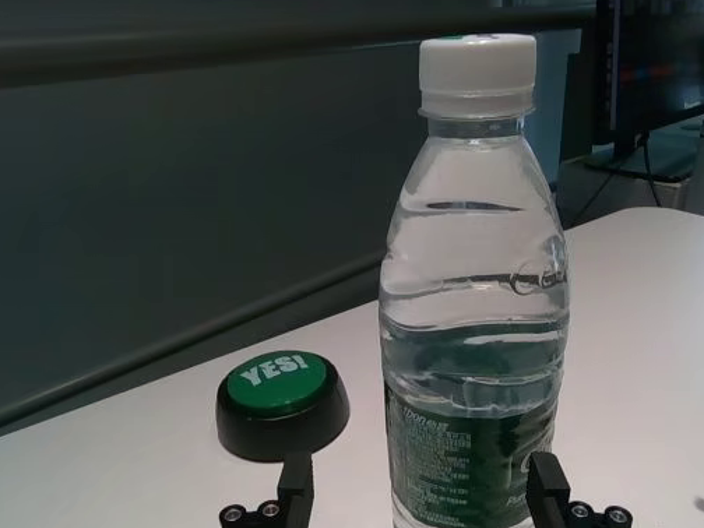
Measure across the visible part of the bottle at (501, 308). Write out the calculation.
Actual size ≈ 5.9 cm
Opposite edges: (380, 308), (567, 308)
Size in pixels = 567 - 380 = 187 px
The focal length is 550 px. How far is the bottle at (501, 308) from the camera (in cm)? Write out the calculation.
Depth = focal length * actual size / size in pixels = 550 * 5.9 / 187 = 17.4 cm
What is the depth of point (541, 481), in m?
0.155
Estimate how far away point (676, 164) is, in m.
1.010
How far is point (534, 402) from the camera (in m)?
0.177
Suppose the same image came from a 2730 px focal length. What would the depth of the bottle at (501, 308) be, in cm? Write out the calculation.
Depth = focal length * actual size / size in pixels = 2730 * 5.9 / 187 = 86.1 cm
